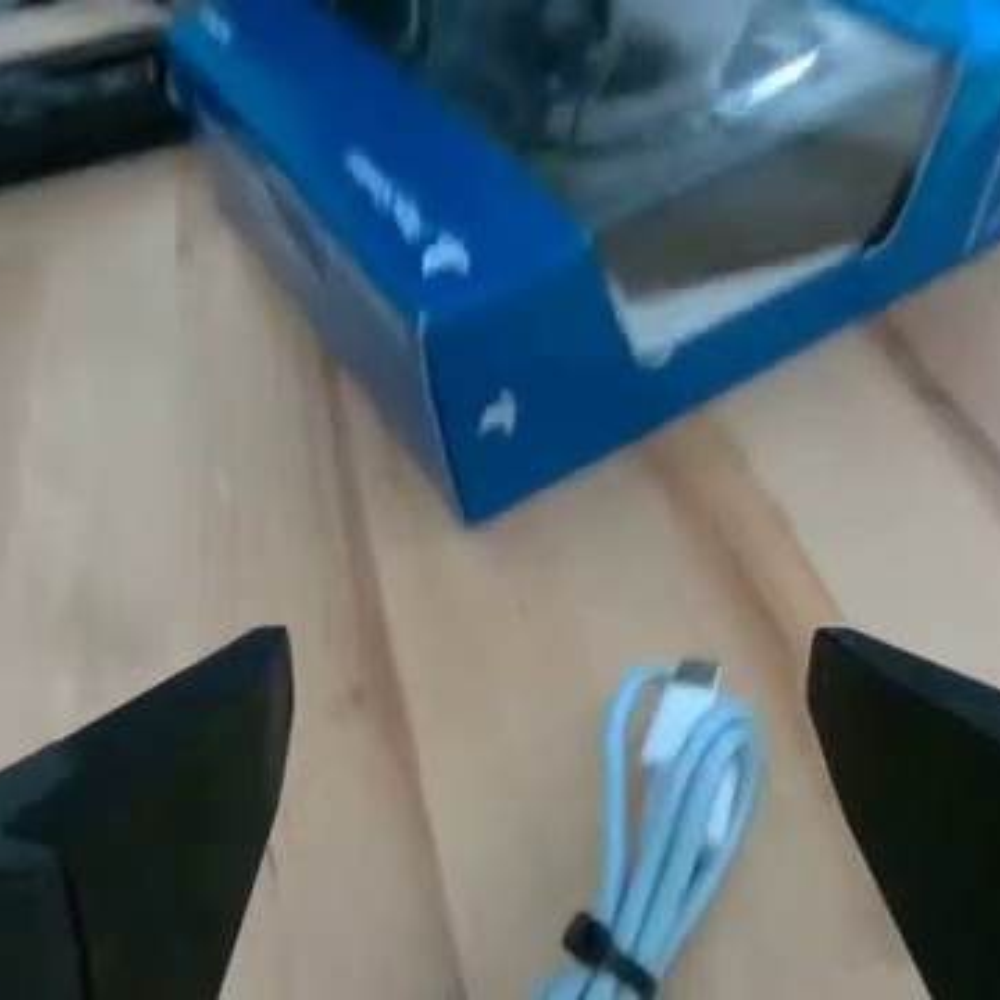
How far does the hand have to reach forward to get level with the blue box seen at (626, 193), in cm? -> Approx. 10.8 cm
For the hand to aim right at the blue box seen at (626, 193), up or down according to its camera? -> Up
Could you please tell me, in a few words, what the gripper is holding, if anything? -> Nothing at all
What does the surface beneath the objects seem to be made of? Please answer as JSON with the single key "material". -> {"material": "wood"}
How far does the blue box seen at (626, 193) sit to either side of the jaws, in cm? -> Right: 2.2 cm
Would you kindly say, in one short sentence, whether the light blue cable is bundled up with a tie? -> Yes, the light blue cable is bundled with a black tie.
